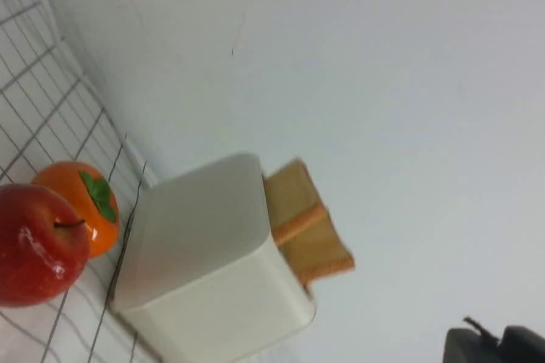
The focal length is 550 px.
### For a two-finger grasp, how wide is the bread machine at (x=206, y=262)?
5.9 inches

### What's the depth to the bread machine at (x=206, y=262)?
18.3 inches

